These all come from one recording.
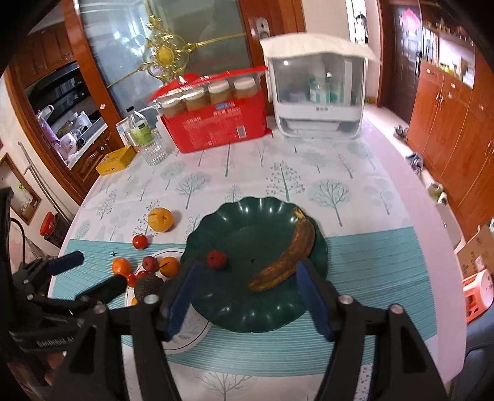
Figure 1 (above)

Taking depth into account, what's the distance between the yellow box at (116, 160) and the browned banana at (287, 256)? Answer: About 0.700 meters apart.
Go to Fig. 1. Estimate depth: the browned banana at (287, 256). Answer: Roughly 0.267 meters.
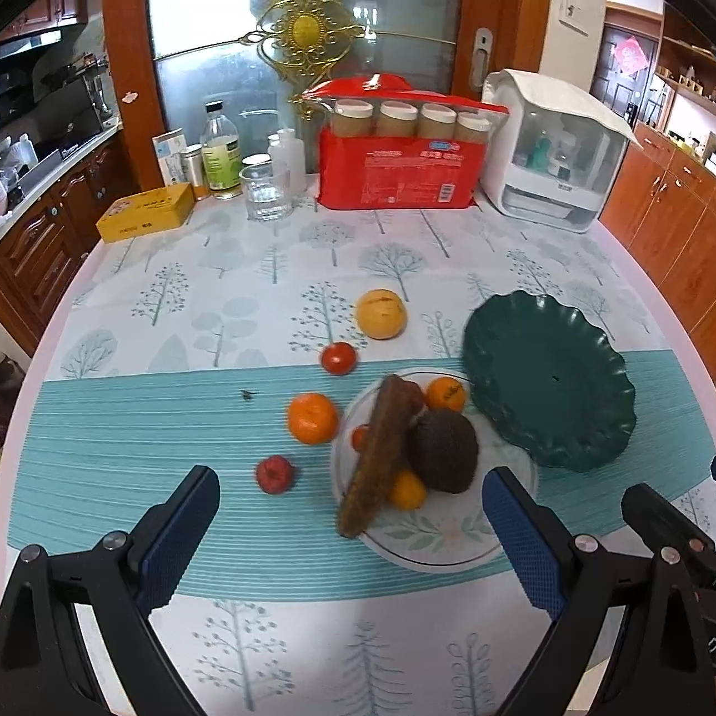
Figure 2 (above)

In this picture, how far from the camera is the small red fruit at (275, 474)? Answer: 0.264 meters, roughly.
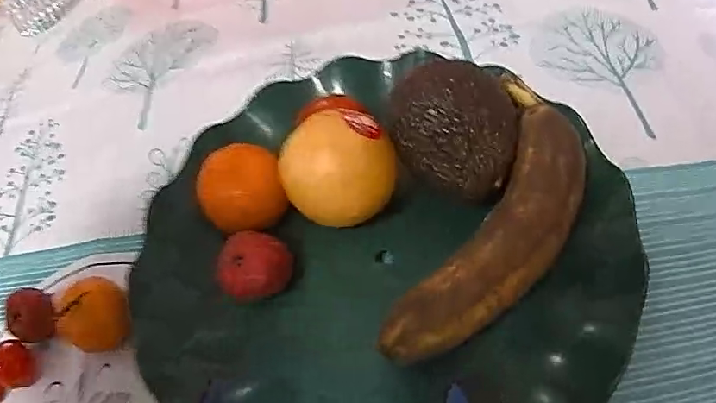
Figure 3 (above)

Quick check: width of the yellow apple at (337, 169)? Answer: About 0.056 meters, judging by the image.
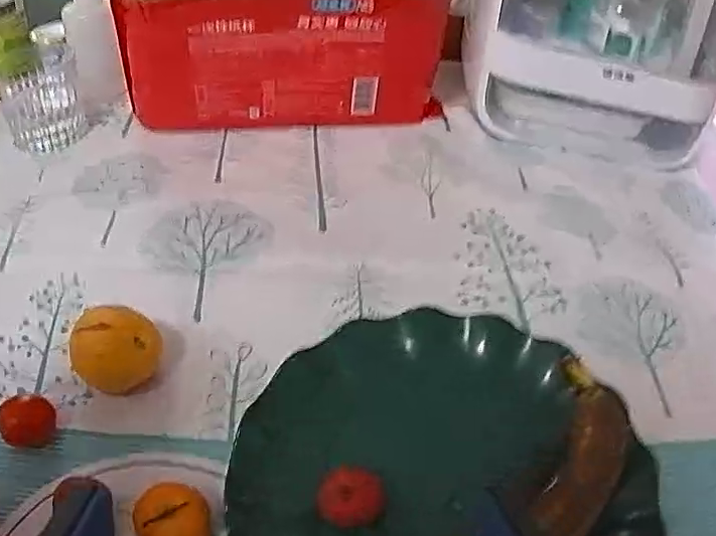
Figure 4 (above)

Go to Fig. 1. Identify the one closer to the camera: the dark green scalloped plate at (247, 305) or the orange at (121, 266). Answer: The dark green scalloped plate.
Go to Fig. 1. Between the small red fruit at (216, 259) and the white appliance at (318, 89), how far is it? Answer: 0.463 meters
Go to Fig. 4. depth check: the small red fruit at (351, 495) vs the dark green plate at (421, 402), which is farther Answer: The dark green plate is further away.
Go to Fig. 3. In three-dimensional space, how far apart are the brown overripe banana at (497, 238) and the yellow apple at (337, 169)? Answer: My estimate is 0.074 meters.
